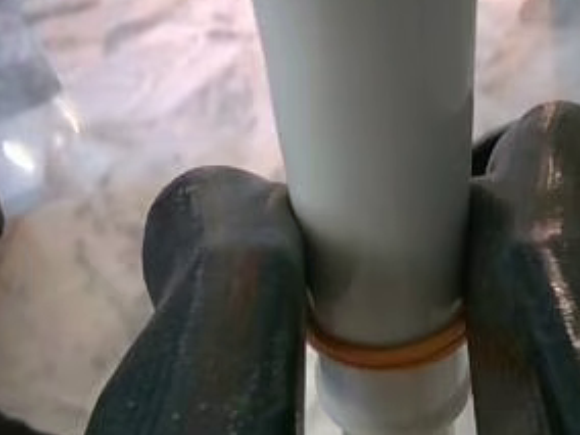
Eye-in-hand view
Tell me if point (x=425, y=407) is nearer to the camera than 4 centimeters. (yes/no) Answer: No
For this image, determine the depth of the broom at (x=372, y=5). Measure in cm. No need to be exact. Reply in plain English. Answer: The distance between the lens and the broom at (x=372, y=5) is 7 centimeters.
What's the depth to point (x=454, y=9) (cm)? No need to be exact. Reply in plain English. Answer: From where the picture was taken, point (x=454, y=9) is about 7 centimeters away.
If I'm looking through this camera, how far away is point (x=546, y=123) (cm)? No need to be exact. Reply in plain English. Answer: Looking through the camera, point (x=546, y=123) is about 10 centimeters away.
